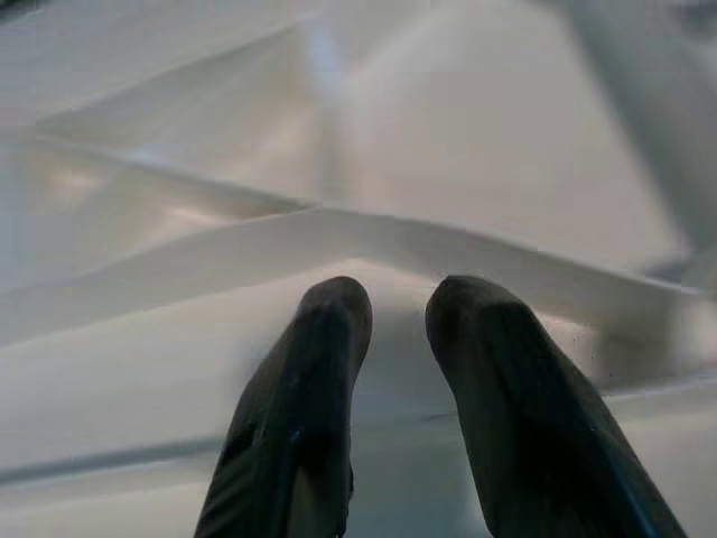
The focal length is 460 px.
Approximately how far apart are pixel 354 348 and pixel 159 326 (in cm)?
9.3

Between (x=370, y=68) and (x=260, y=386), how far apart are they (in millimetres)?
150

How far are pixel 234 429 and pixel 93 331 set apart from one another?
11.5 cm

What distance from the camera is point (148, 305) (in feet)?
0.496

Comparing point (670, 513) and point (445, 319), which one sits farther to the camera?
point (445, 319)

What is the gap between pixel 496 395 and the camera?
0.065 m

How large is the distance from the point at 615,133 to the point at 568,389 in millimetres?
110

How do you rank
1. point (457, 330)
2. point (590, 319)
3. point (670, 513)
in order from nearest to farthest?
point (670, 513), point (457, 330), point (590, 319)

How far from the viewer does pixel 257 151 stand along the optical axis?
0.552 feet

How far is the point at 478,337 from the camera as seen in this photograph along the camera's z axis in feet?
0.239

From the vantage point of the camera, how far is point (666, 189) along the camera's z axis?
124mm

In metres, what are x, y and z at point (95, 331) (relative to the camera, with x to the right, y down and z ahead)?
(-0.091, 0.022, 0.152)

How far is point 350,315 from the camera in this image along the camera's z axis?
8.3cm

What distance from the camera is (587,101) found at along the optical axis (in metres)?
0.149

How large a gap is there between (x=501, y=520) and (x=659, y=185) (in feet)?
0.342

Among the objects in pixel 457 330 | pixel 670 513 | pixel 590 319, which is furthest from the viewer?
pixel 590 319

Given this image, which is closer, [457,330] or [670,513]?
[670,513]

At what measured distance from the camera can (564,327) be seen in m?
0.117

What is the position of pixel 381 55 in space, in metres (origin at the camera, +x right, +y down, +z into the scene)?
(0.006, -0.085, 0.181)

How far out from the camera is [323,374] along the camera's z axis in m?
0.066

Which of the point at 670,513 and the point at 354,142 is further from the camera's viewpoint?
the point at 354,142

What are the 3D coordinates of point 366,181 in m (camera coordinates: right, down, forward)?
(0.001, -0.029, 0.151)

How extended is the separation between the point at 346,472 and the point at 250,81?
0.539 ft
